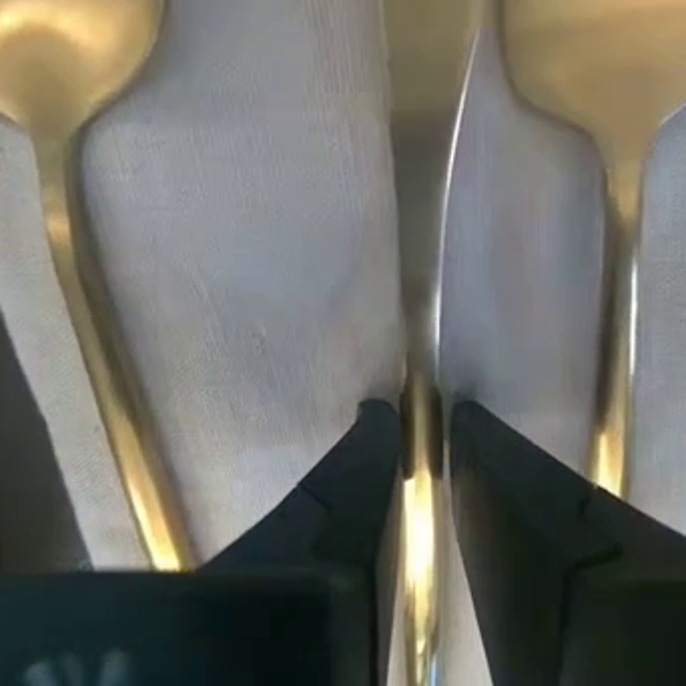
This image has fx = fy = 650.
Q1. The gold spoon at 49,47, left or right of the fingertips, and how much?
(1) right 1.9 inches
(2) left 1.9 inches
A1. 2

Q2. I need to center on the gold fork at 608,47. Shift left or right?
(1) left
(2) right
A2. 2

